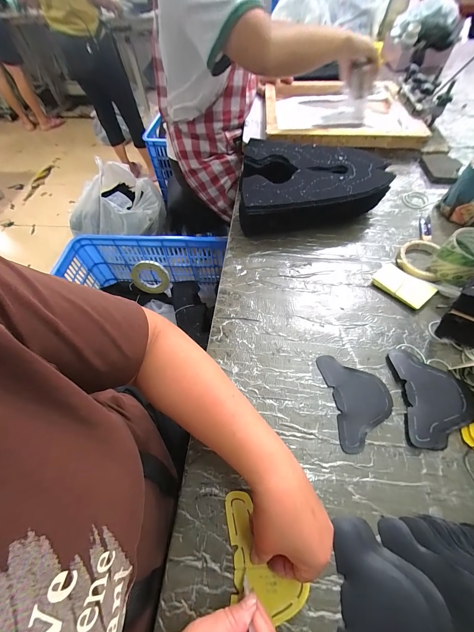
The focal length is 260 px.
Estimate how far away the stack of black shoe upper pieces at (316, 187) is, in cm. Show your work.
Opposite edges: (240, 177), (394, 177)
Real span: about 34.8 cm
Span in pixels = 394 - 240 = 154 px
Distance = focal length * real span / span in pixels = 260 * 34.8 / 154 = 58.8 cm
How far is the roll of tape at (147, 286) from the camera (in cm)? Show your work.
Opposite edges: (130, 277), (169, 277)
Real span: about 14.5 cm
Span in pixels = 169 - 130 = 39 px
Distance = focal length * real span / span in pixels = 260 * 14.5 / 39 = 96.7 cm
